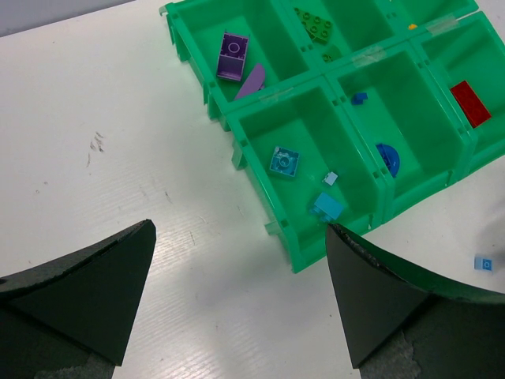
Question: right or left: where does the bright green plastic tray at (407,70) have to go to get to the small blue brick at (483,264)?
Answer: right

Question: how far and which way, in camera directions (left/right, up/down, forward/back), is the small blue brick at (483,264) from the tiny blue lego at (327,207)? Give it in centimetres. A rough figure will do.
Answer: right 21 cm, down 8 cm, forward 4 cm

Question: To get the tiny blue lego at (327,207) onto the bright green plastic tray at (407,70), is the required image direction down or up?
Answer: up

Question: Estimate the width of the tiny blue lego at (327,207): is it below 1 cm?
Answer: no

